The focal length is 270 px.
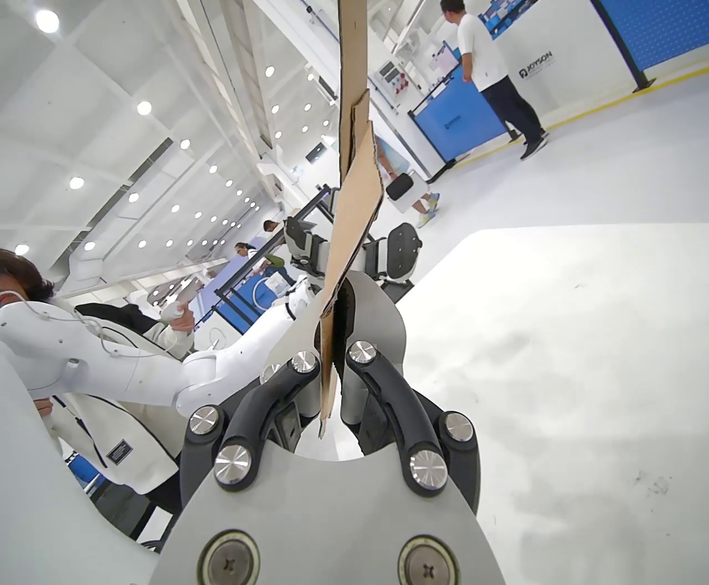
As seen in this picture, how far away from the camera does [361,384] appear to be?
0.280 ft

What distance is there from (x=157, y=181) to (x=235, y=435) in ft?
17.64

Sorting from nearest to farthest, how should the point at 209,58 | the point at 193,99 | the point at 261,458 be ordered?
the point at 261,458 < the point at 209,58 < the point at 193,99

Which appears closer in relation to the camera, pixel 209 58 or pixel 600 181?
pixel 600 181

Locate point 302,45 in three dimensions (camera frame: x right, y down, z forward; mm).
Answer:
(-435, -2884, 3065)

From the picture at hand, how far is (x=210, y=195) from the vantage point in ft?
18.03

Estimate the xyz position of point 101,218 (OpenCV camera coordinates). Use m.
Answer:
(-3.570, -0.999, 3.913)

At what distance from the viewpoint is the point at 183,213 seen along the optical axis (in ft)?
17.26

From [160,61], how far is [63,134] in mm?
1344

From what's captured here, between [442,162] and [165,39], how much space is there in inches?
152.62

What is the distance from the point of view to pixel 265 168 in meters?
5.46

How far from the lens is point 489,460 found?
29.0 centimetres

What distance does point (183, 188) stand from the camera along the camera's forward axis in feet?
16.32

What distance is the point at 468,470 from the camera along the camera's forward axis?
0.06 meters

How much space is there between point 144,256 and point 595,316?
6.39m

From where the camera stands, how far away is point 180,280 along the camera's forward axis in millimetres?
5285

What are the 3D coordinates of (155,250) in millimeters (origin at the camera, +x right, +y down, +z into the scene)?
(-3645, -677, 5281)

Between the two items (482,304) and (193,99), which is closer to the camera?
(482,304)

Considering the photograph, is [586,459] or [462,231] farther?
[462,231]

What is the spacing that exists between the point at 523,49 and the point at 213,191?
5.41 m

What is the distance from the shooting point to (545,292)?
400 mm

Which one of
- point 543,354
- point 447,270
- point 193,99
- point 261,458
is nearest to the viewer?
point 261,458

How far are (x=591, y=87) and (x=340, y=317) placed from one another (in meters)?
3.53
